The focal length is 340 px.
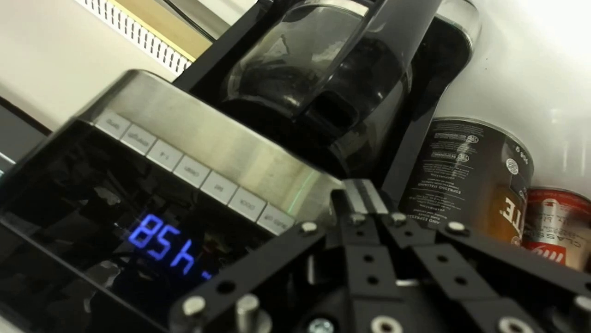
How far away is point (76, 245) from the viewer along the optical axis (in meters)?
0.15

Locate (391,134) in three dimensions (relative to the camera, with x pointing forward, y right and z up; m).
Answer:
(0.277, 0.077, 0.027)

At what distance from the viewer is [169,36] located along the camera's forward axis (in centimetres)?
54.4

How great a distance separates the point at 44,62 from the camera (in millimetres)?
544

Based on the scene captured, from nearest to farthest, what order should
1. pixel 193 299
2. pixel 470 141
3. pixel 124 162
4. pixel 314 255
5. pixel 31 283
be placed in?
pixel 193 299
pixel 314 255
pixel 31 283
pixel 124 162
pixel 470 141

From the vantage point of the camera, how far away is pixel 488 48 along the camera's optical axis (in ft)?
1.03

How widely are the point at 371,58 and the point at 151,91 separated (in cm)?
12.5

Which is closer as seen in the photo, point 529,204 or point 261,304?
point 261,304

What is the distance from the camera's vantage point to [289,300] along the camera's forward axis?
0.375 ft

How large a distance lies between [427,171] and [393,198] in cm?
11.6

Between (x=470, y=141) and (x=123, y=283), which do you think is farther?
(x=470, y=141)

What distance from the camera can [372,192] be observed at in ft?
0.50

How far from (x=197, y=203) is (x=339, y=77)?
0.10 m

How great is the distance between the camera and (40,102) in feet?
1.67

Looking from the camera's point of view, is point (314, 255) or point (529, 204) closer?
point (314, 255)

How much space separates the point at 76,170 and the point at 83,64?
498 mm

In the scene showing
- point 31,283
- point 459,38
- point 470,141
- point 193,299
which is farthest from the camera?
point 470,141

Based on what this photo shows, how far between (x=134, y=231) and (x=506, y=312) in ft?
0.48

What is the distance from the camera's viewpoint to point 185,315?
0.08m

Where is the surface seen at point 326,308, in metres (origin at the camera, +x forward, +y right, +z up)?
(0.089, 0.008, -0.037)

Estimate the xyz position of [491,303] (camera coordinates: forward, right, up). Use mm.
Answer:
(79, 45, -31)

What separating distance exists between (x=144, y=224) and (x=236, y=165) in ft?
0.17

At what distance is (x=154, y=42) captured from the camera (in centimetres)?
56.2
